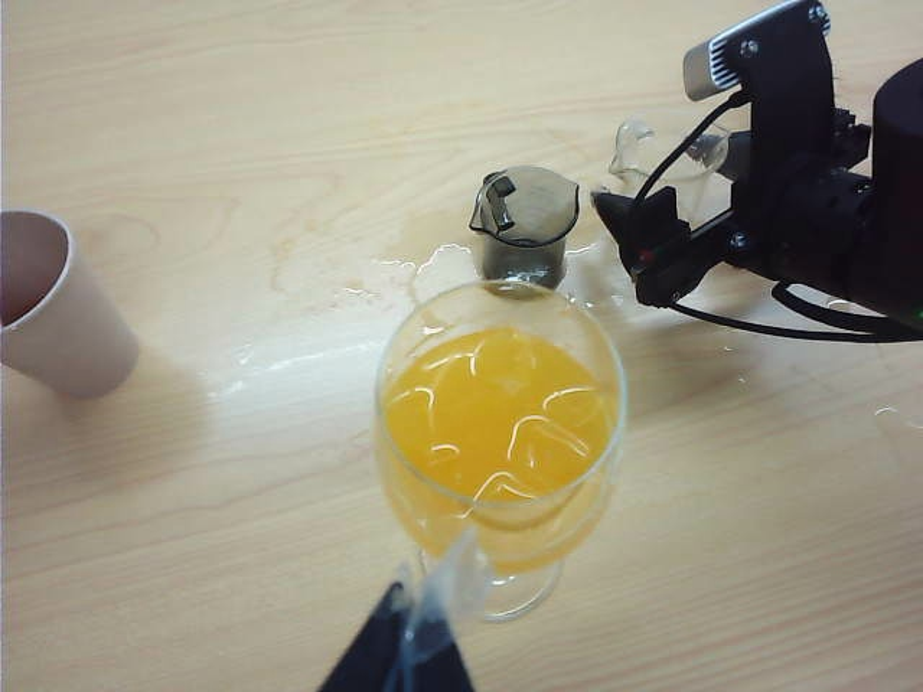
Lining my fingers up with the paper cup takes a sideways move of 8in left.
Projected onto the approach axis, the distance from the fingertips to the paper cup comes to 9in.
